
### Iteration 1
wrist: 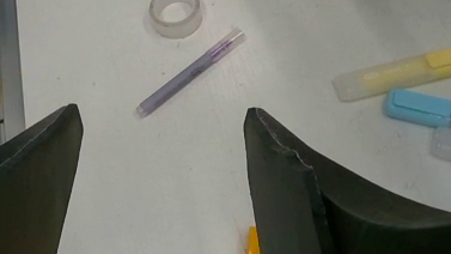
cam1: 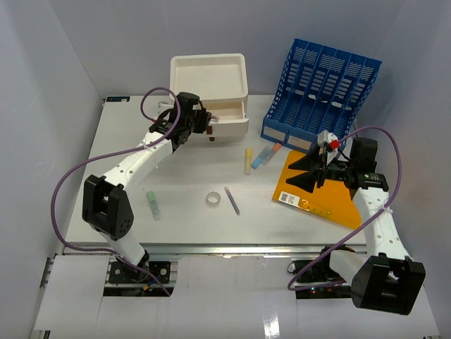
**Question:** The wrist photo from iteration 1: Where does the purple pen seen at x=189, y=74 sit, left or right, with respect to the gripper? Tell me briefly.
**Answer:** Hmm, right.


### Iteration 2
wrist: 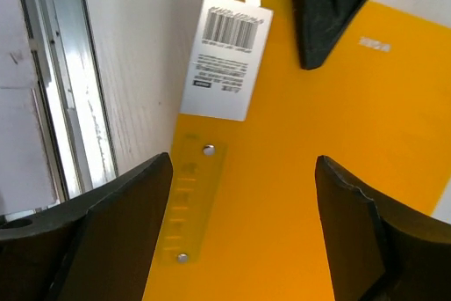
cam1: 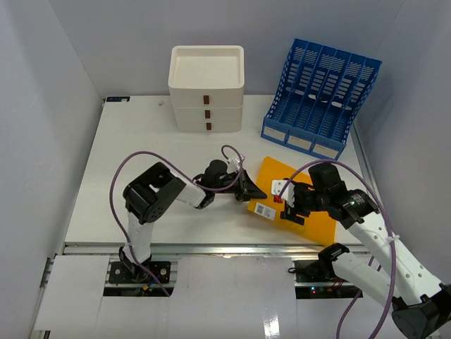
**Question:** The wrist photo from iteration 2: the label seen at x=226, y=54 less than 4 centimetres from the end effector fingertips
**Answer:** No.

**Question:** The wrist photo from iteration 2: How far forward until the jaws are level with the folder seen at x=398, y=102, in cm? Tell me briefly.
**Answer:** Roughly 8.6 centimetres ahead of the tips.

